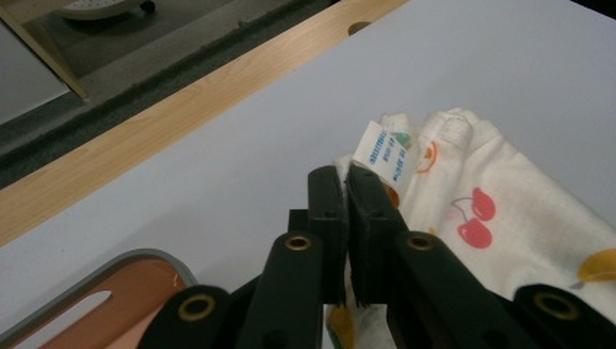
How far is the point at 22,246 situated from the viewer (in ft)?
1.04

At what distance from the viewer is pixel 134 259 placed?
0.22 meters

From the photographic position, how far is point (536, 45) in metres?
0.42

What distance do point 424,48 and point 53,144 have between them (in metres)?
1.33

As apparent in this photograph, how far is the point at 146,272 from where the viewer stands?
235 mm

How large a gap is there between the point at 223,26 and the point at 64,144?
2.671ft

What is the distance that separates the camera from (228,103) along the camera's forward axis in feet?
1.40

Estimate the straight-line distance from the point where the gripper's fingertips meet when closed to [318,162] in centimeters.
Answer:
23.8

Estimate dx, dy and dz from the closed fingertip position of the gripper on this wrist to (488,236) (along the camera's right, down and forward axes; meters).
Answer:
(0.066, 0.018, 0.017)

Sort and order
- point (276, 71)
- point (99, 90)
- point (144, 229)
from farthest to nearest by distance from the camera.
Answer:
point (99, 90), point (276, 71), point (144, 229)

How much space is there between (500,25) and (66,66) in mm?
1538

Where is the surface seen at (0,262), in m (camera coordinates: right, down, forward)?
(-0.305, 0.087, 0.311)

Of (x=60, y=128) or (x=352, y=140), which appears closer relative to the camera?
(x=352, y=140)

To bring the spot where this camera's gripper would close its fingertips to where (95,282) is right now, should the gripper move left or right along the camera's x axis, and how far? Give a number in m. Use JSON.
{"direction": "left", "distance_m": 0.155}

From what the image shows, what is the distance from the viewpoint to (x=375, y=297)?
80 mm

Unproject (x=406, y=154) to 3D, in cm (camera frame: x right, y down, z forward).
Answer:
(4.2, -0.9, 13.6)

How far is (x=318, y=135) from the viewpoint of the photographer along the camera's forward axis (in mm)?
367

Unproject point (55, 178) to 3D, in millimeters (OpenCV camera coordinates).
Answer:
(-308, 4, 381)

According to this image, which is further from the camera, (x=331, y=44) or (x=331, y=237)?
(x=331, y=44)

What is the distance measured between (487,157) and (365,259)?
11.0 centimetres

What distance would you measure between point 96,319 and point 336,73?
0.36m

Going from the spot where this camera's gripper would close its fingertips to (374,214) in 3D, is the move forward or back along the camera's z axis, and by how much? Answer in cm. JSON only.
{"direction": "back", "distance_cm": 3.4}

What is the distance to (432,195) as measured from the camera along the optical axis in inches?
5.13

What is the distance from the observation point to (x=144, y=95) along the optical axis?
4.134 ft

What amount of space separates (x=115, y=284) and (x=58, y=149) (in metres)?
1.23

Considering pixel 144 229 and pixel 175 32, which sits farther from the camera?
pixel 175 32

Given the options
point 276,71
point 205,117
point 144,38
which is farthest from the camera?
point 144,38
